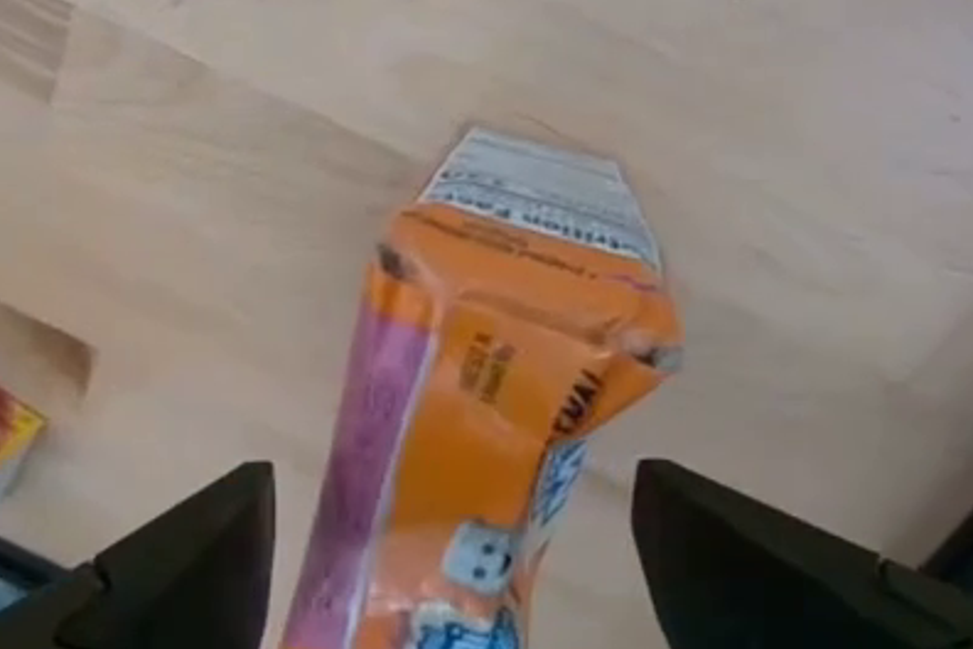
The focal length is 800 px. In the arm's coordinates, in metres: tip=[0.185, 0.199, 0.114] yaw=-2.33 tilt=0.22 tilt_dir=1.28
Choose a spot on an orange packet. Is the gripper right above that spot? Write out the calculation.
Orange packet: pixel (514, 330)
Going straight down, the gripper lands at: (454, 496)
Gap right in the image ≈ 0.006 m
Gap up in the image ≈ 0.027 m
Image right, in the arm's axes = (cos(yaw), sin(yaw)) = (cos(-2.33), sin(-2.33)) = (-0.688, -0.725)
Image up, in the arm's axes = (-sin(yaw), cos(yaw)) = (0.725, -0.688)
Move = gap right × image right + gap up × image up = 0.006 × (-0.688, -0.725) + 0.027 × (0.725, -0.688) = (0.015, -0.023) m
New position = tip + move = (0.185, 0.199) + (0.015, -0.023) = (0.200, 0.176) m
Distance to move = √(0.015² + (-0.023)²) = 0.027 m
Lined up (within 0.02 m)? 0.027 ≥ 0.02, so no
